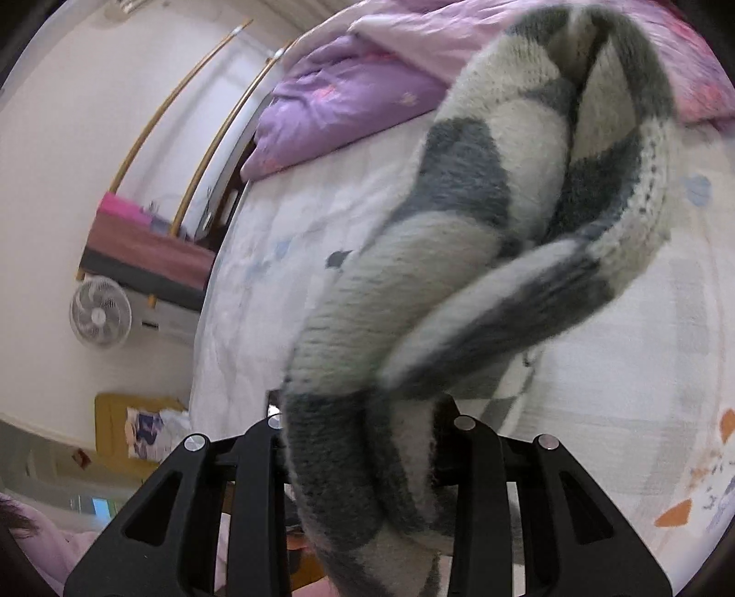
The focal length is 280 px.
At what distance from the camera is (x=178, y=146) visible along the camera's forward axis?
1.38m

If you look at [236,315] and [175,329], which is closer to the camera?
[236,315]

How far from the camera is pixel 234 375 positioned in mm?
662

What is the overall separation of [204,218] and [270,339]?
1348mm

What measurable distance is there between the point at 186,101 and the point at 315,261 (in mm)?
1965

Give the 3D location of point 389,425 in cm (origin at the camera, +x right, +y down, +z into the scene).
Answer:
(0.5, 2.9, 6.1)

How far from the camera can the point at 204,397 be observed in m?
0.74

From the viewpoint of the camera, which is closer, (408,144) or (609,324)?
(609,324)

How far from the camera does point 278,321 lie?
0.58 m

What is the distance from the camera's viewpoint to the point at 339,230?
53.4 cm

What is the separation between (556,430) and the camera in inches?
8.89

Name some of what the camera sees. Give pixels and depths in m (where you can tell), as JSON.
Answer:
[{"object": "yellow box", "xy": [112, 430]}, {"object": "white printed bedsheet", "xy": [285, 294], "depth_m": 0.586}, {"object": "purple quilt", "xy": [348, 96], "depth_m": 0.533}, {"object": "sweater", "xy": [483, 256]}, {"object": "dark bench", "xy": [142, 256], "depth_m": 1.038}, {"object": "white fan", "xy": [99, 312]}]

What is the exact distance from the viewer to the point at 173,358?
1.44 metres

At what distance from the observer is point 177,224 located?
1.24 m

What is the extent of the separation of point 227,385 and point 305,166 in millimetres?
632

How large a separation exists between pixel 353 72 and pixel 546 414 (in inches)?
31.39

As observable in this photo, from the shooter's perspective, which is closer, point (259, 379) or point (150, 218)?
point (259, 379)

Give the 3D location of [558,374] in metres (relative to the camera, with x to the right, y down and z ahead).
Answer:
(0.203, 0.077, 0.245)
